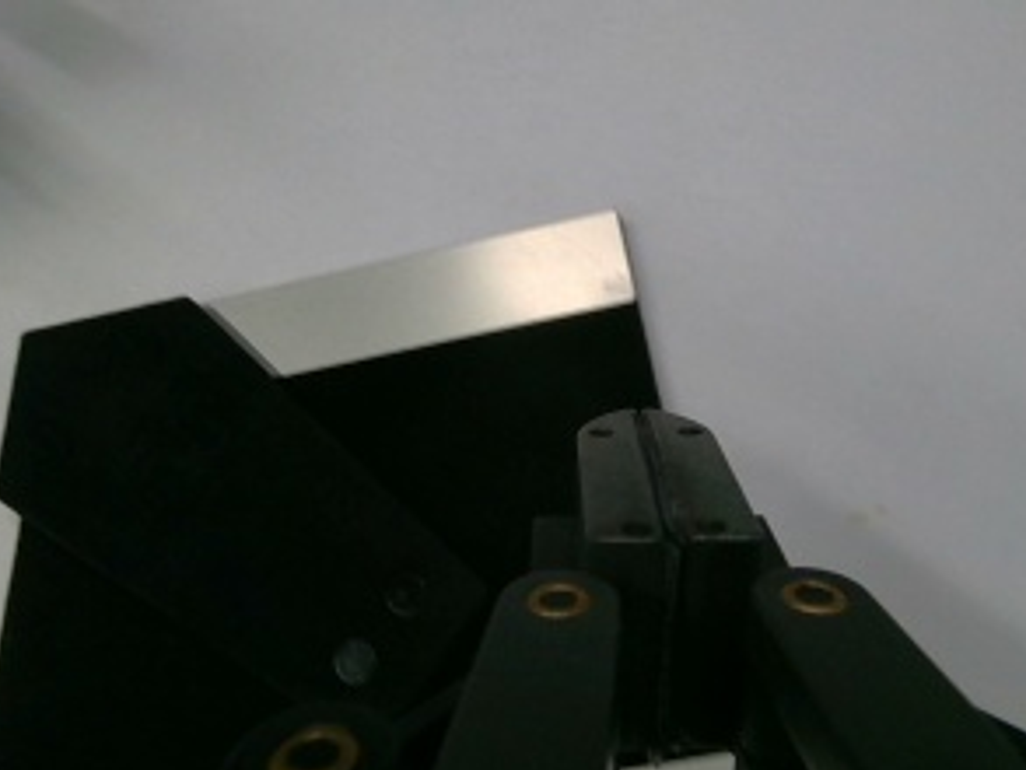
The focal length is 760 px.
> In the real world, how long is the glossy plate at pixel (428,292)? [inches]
~4.0 inches
